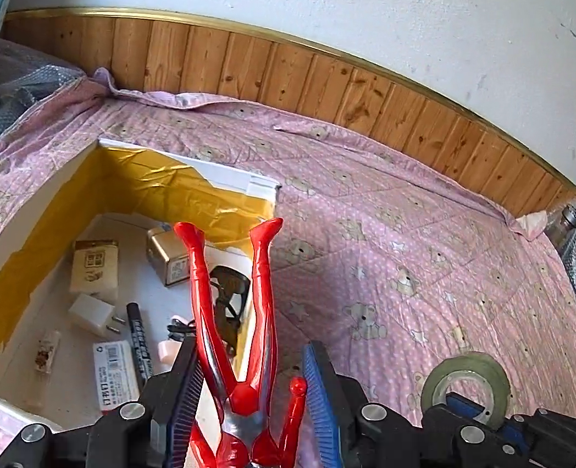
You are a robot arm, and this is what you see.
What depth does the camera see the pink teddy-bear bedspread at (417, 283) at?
approx. 51.2 cm
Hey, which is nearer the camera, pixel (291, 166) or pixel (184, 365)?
pixel (184, 365)
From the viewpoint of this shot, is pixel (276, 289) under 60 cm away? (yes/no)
yes
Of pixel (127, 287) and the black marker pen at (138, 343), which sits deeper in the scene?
pixel (127, 287)
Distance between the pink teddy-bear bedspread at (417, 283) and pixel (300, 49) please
approx. 52.3 cm
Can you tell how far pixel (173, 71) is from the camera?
approx. 68.1 cm
